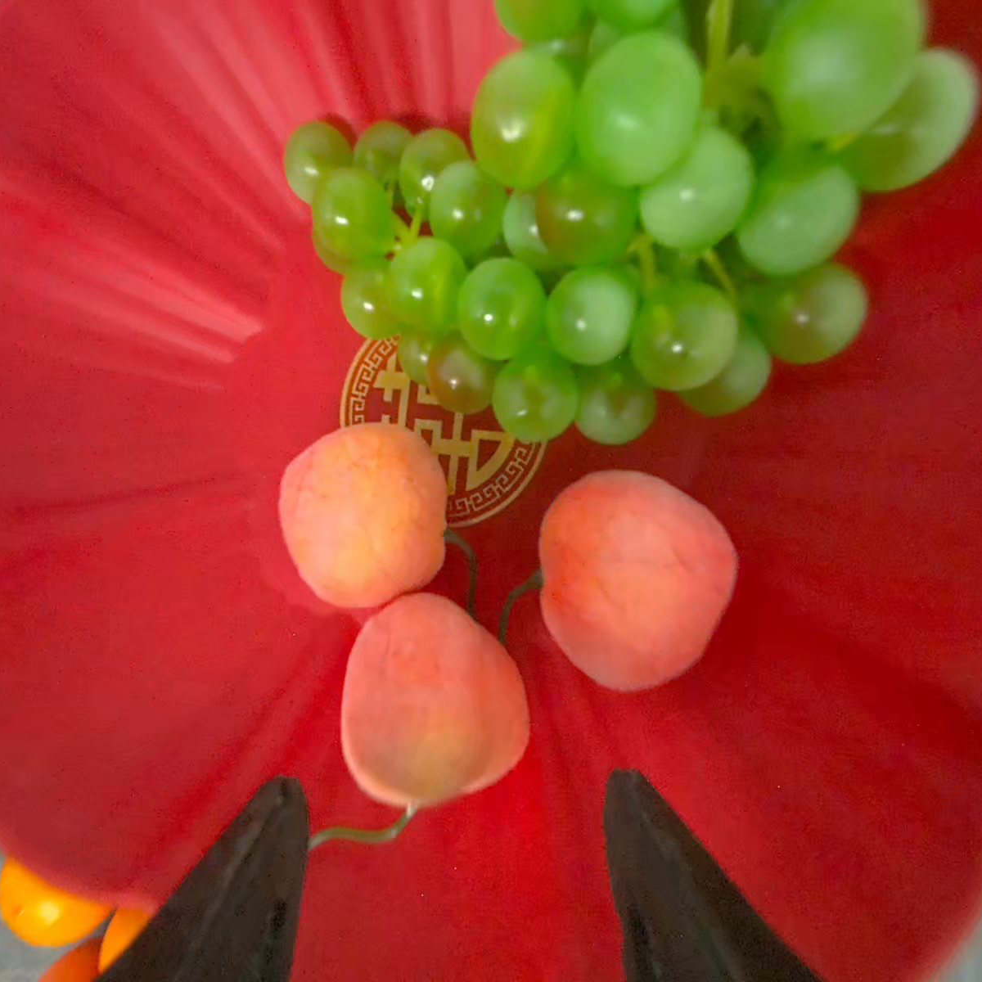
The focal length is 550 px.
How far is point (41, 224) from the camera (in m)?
0.14
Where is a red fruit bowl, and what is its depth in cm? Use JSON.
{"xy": [957, 488], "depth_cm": 10.1}
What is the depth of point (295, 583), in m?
0.16
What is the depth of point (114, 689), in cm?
13.7
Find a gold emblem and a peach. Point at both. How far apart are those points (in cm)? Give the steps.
Gold emblem: at (488, 465), depth ≈ 15.1 cm
Peach: at (636, 547), depth ≈ 10.7 cm
Difference across the image ≈ 3.1 cm
Depth difference = 15.1 - 10.7 = 4.4 cm
Straight-line distance = √(difference across the image² + depth difference²) = √(3.1² + 4.4²) = 5.4 cm
